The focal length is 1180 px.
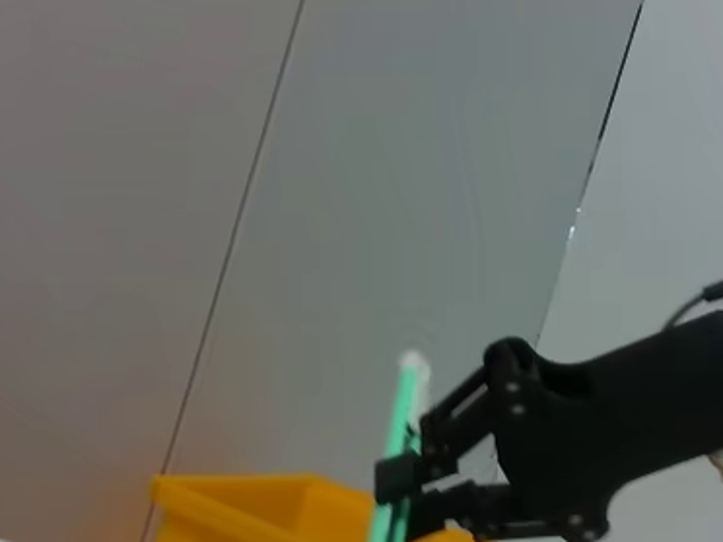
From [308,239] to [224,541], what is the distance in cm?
19.6

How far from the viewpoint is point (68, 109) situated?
49.8 cm

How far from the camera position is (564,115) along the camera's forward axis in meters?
0.89

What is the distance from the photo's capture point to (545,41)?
32.99 inches

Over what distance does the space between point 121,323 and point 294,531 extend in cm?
16.6

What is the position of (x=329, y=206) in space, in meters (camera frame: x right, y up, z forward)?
(-0.018, 0.036, 0.667)

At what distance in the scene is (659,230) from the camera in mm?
917

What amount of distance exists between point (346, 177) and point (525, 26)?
21.3 cm

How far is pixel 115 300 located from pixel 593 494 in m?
0.24

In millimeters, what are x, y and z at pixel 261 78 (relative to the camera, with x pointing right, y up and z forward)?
(-49, 94, 593)

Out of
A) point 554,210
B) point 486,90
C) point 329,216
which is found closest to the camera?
point 329,216

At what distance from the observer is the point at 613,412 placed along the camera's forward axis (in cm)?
41.3

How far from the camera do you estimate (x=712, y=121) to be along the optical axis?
0.91 metres

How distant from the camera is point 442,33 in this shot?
28.41 inches

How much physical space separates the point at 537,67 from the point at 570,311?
208mm

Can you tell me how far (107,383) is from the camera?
555mm

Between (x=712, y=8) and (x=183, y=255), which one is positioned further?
(x=712, y=8)

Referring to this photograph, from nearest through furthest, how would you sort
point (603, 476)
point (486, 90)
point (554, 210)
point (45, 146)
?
1. point (603, 476)
2. point (45, 146)
3. point (486, 90)
4. point (554, 210)

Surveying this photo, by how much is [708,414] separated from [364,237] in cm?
33.1

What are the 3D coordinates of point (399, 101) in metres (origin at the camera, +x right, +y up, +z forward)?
(0.022, 0.099, 0.700)

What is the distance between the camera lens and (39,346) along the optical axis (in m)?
0.52

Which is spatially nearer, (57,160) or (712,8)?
(57,160)

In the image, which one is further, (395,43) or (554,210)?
(554,210)
